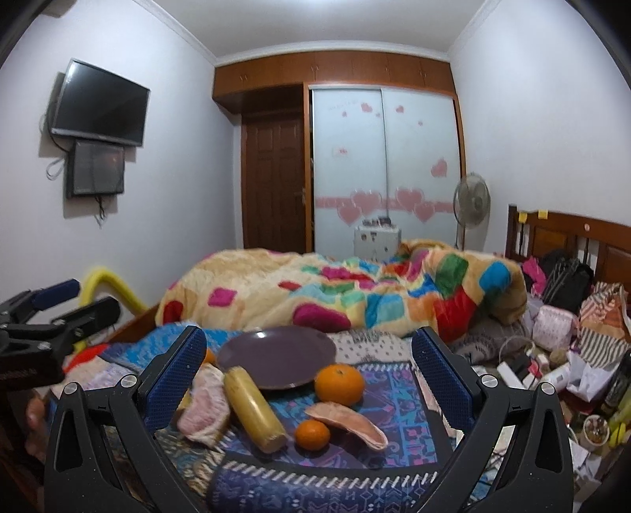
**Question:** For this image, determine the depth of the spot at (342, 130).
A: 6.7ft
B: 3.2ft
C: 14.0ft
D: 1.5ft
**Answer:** A

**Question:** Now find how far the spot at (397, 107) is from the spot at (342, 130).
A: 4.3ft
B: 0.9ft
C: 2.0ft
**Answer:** C

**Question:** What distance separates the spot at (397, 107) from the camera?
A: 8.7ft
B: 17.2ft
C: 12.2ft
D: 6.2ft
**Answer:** D

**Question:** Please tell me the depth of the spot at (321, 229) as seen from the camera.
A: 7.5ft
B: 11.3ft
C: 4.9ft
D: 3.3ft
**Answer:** A

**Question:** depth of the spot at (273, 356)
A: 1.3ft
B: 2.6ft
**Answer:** A

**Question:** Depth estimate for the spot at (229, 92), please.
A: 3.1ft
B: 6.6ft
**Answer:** B

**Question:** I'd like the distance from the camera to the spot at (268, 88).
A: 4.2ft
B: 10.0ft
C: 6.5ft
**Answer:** C

